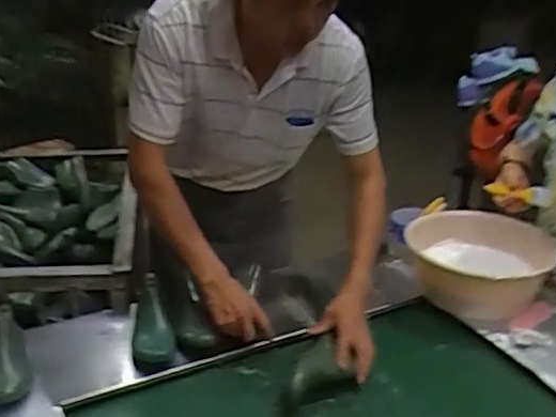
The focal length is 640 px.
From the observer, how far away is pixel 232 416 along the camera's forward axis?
105.2cm

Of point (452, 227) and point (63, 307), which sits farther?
point (452, 227)

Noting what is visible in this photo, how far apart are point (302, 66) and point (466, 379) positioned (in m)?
0.68

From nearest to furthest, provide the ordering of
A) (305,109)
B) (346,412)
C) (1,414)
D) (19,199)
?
(1,414) < (346,412) < (305,109) < (19,199)

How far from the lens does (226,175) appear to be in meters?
1.36

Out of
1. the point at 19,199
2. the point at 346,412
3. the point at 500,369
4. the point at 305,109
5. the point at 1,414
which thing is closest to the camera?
the point at 1,414

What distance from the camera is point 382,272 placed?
1561 mm

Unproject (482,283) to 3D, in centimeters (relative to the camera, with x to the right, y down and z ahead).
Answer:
(44.4, 16.3, 139.2)

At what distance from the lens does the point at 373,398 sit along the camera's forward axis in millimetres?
1103

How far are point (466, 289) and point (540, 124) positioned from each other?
1.533 ft

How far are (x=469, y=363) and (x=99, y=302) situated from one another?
2.418 feet

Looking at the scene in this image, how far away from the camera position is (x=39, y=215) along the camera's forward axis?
1.57 meters

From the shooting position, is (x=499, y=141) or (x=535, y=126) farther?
(x=499, y=141)

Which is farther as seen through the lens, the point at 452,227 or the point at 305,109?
the point at 452,227

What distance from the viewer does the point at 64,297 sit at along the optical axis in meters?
1.27

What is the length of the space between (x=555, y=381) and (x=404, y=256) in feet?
1.54

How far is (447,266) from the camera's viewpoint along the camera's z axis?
151.1cm

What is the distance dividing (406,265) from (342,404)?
51.9 centimetres

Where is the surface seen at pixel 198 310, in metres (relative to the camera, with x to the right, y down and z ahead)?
(-0.152, 0.195, 1.213)

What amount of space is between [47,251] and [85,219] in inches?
5.73

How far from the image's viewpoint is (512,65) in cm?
219.3

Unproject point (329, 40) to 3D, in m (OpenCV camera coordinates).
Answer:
(0.101, -0.329, 1.248)

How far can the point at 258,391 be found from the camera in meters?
1.12
